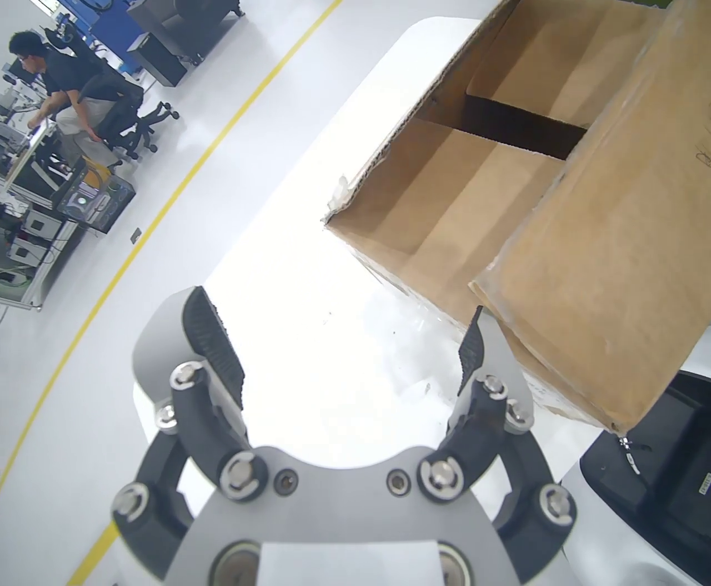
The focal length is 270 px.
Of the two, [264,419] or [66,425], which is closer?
[264,419]

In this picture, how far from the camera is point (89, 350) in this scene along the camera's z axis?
6.033ft

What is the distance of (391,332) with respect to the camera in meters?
0.352

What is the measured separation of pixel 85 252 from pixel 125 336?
1.414 metres

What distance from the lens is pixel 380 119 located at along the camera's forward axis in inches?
18.39

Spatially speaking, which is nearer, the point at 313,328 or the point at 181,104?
the point at 313,328

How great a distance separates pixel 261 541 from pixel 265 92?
2.432 meters

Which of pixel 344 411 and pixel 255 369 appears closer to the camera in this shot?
pixel 344 411

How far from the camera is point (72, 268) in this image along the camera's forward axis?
2404 mm

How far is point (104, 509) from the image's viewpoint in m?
1.328

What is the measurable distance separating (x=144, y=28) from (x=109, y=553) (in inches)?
167.55

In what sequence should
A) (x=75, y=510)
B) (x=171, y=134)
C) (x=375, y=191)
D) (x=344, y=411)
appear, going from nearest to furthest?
(x=375, y=191), (x=344, y=411), (x=75, y=510), (x=171, y=134)

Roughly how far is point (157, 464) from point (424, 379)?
295 millimetres

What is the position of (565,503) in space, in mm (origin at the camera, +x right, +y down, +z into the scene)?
(55, 51, 60)

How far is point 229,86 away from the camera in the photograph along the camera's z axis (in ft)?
7.020

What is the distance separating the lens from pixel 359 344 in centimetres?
36.6

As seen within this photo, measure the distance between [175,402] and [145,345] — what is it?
0.086 feet

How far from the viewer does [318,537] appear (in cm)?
4.9

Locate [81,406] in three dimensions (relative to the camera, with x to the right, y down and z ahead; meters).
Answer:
(-1.819, 0.758, 1.692)

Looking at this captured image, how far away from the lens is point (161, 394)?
83 millimetres

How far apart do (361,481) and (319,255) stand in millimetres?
399

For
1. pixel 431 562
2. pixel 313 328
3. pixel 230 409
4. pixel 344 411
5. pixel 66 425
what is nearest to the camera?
pixel 431 562

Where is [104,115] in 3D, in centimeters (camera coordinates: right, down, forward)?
(-202.9, -152.2, 204.3)
